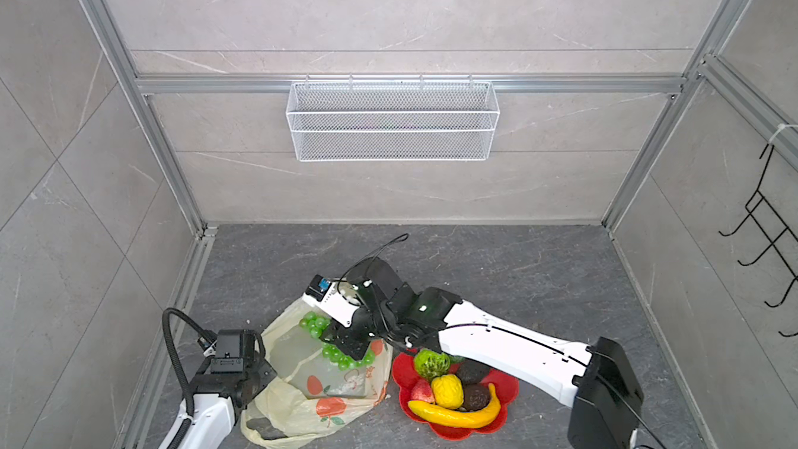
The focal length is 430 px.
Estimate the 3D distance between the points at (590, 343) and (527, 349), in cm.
57.7
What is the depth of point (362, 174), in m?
1.147
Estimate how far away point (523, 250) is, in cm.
117.9
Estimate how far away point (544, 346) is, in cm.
51.5
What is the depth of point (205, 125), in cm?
102.4
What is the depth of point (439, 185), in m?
1.167
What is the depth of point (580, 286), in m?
1.102
